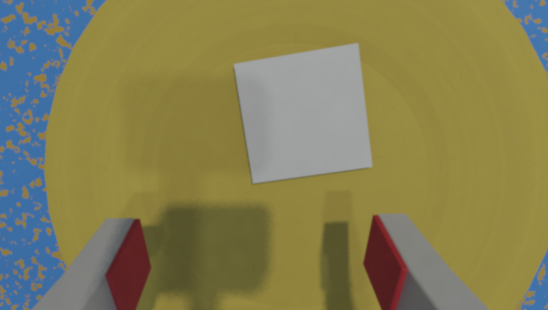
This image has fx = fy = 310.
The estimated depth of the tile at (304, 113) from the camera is 5.8 inches.
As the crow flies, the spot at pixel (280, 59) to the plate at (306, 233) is 3.5 inches.
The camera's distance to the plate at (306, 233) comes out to 6.3 inches.
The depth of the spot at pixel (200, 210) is 6.3 inches.
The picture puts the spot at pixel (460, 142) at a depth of 5.8 inches.
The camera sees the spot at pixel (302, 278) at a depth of 6.4 inches.
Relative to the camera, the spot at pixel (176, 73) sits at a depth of 5.7 inches.
